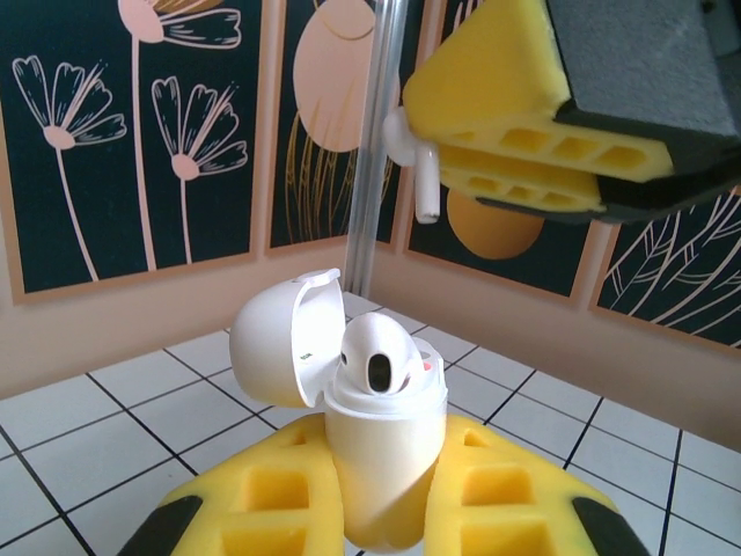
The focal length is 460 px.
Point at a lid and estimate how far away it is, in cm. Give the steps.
Location: (290, 329)
Edge pixels: (287, 282), (287, 405)
Size in pixels = 405 - 282 = 123 px
Physical size ≈ 2.1 cm
Distance from the camera = focal length · physical size / size in pixels = 460 · 2.1 / 123 = 7.9 cm
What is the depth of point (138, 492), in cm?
40.1
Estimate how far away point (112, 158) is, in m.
0.523
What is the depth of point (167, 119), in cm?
56.1
